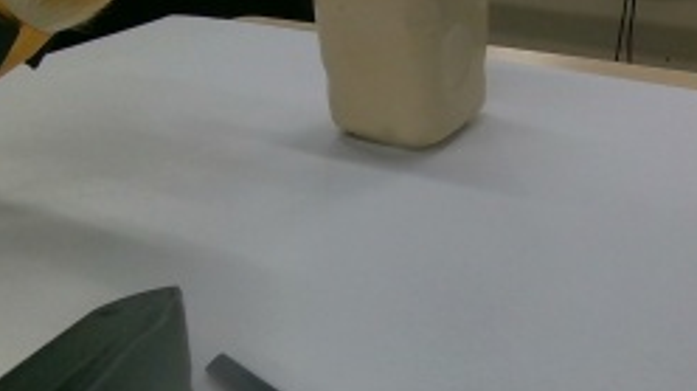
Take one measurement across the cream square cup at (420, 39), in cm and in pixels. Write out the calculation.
Real size: about 9.5 cm
Edges: (318, 39), (484, 39)
Size in the image = 484 - 318 = 166 px
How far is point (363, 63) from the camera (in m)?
0.338
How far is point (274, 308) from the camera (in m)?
0.248
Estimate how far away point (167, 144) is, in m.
0.387
